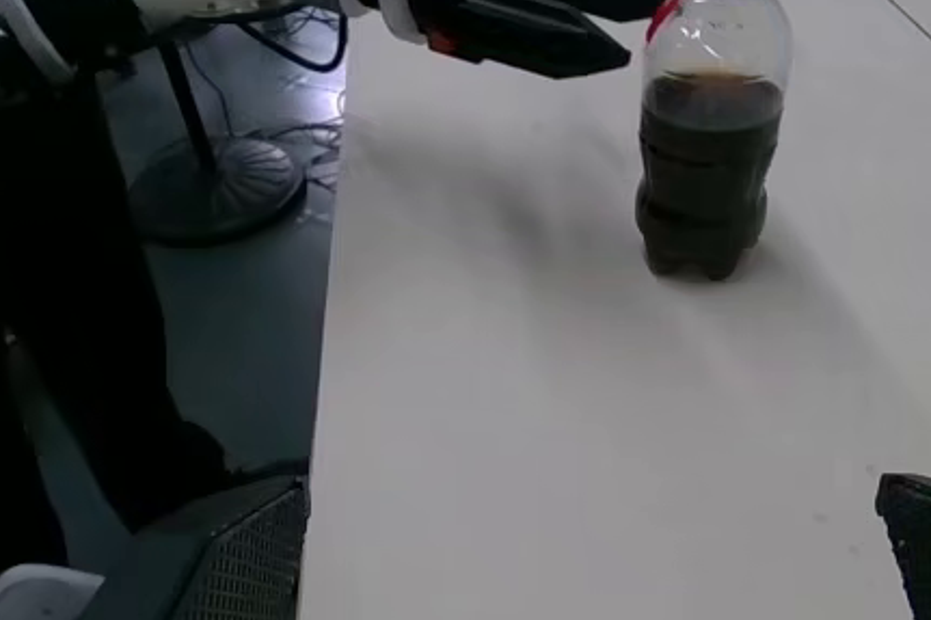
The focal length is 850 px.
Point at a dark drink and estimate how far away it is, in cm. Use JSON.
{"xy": [707, 130], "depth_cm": 32.8}
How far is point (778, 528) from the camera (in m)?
0.297
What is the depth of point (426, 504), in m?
0.317
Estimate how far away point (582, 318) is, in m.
0.381
